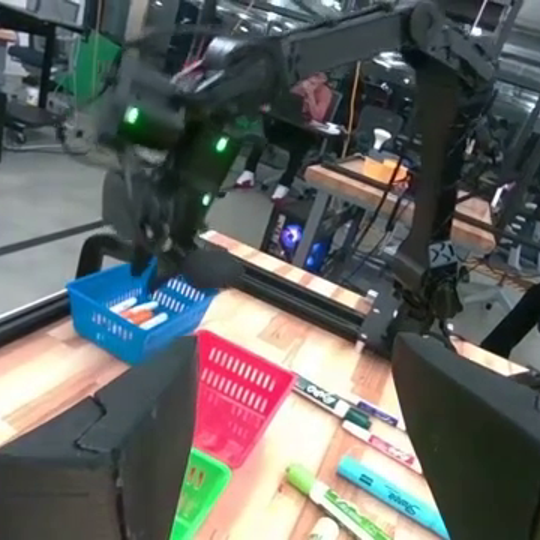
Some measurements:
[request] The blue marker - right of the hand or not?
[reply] yes
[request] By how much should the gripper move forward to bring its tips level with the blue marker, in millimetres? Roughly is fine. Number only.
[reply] 264
